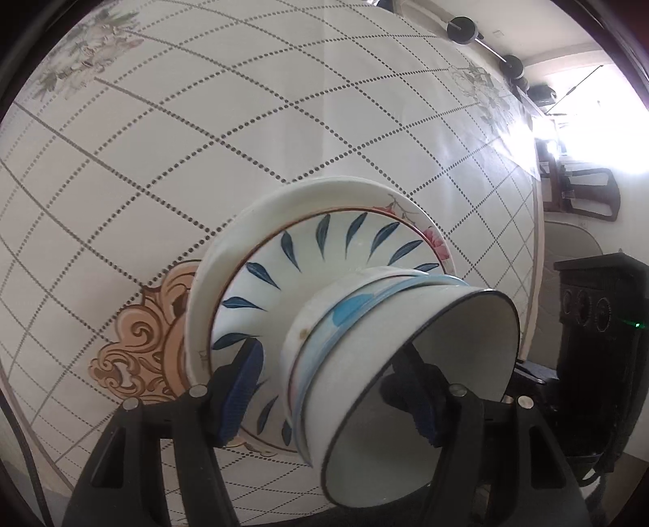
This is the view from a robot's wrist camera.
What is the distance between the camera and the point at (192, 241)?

15 centimetres

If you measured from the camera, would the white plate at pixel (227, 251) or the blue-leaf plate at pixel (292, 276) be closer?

the white plate

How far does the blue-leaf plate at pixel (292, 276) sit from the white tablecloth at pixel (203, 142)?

11 centimetres

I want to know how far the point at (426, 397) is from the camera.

7 centimetres

